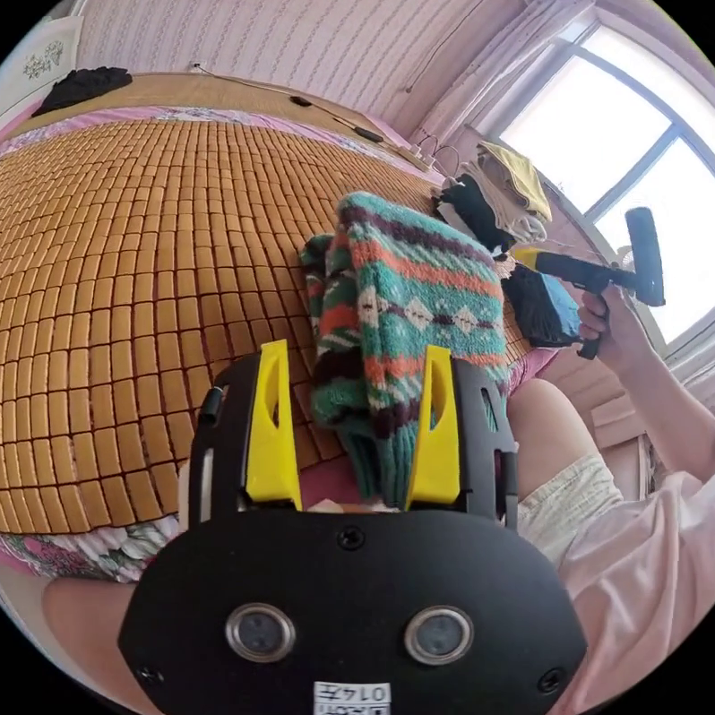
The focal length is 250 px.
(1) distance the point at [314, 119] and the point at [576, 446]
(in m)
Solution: approx 1.412 m
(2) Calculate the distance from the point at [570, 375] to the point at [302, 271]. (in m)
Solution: Somewhere around 1.847 m.
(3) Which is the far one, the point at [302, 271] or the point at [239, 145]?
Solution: The point at [239, 145] lies farther out.
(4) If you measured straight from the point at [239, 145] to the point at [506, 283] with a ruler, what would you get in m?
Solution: Close to 0.862 m.
